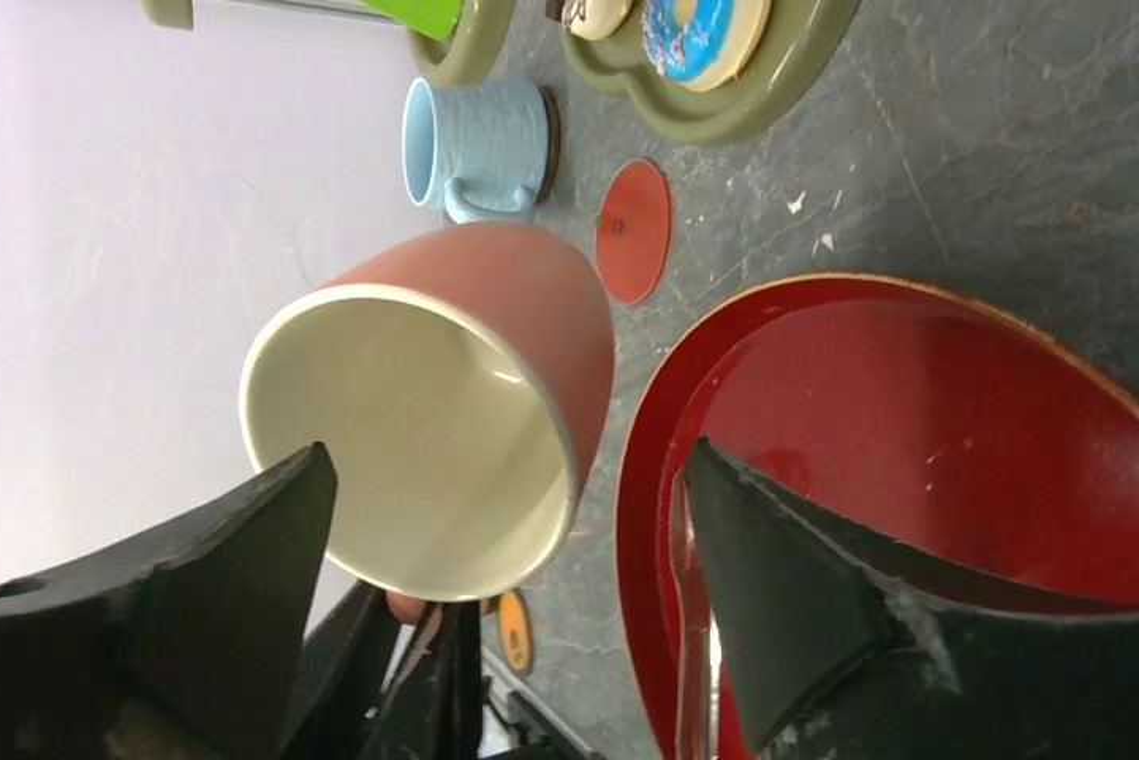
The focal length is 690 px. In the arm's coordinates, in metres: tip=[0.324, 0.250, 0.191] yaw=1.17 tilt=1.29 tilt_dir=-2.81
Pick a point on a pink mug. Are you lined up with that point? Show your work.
Pink mug: pixel (434, 364)
Where the gripper would land, going straight down: (1014, 414)
Error right in the image ≈ -0.064 m
Error up in the image ≈ 0.016 m
Image right, in the arm's axes = (cos(yaw), sin(yaw)) = (cos(1.17), sin(1.17)) = (0.390, 0.921)
Image up, in the arm's axes = (-sin(yaw), cos(yaw)) = (-0.921, 0.390)
Move = error right × image right + error up × image up = -0.064 × (0.390, 0.921) + 0.016 × (-0.921, 0.390) = (-0.040, -0.053) m
Target = tip + move = (0.324, 0.250) + (-0.040, -0.053) = (0.284, 0.197) m
Length of the move = √((-0.040)² + (-0.053)²) = 0.066 m
Lined up (within 0.02 m)? 0.066 ≥ 0.02, so no
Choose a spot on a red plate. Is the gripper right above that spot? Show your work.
Red plate: pixel (886, 391)
Where the gripper would land, going straight down: (1014, 414)
Error right in the image ≈ -0.046 m
Error up in the image ≈ 0.002 m
Image right, in the arm's axes = (cos(yaw), sin(yaw)) = (cos(1.17), sin(1.17)) = (0.390, 0.921)
Image up, in the arm's axes = (-sin(yaw), cos(yaw)) = (-0.921, 0.390)
Move = error right × image right + error up × image up = -0.046 × (0.390, 0.921) + 0.002 × (-0.921, 0.390) = (-0.020, -0.042) m
Target = tip + move = (0.324, 0.250) + (-0.020, -0.042) = (0.304, 0.208) m
Length of the move = √((-0.020)² + (-0.042)²) = 0.047 m
Lined up (within 0.02 m)? 0.047 ≥ 0.02, so no
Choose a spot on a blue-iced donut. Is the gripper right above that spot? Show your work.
Blue-iced donut: pixel (700, 48)
Where the gripper would land, going straight down: (1014, 414)
Error right in the image ≈ -0.122 m
Error up in the image ≈ 0.150 m
Image right, in the arm's axes = (cos(yaw), sin(yaw)) = (cos(1.17), sin(1.17)) = (0.390, 0.921)
Image up, in the arm's axes = (-sin(yaw), cos(yaw)) = (-0.921, 0.390)
Move = error right × image right + error up × image up = -0.122 × (0.390, 0.921) + 0.150 × (-0.921, 0.390) = (-0.186, -0.054) m
Target = tip + move = (0.324, 0.250) + (-0.186, -0.054) = (0.138, 0.196) m
Length of the move = √((-0.186)² + (-0.054)²) = 0.194 m
Lined up (within 0.02 m)? 0.194 ≥ 0.02, so no
